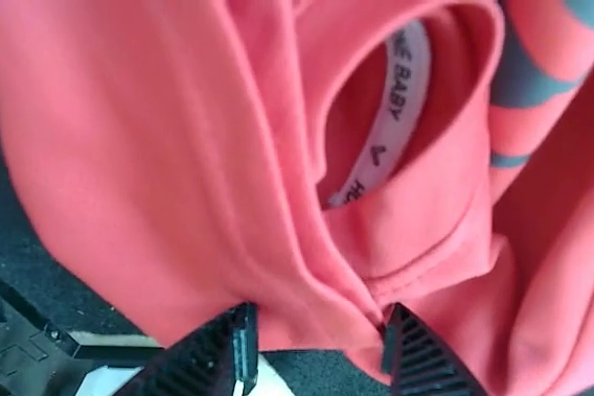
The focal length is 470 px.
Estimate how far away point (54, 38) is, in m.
0.11
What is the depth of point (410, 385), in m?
0.10
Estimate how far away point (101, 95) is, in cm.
11.5
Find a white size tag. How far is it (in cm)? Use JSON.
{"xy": [407, 46], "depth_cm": 10.0}
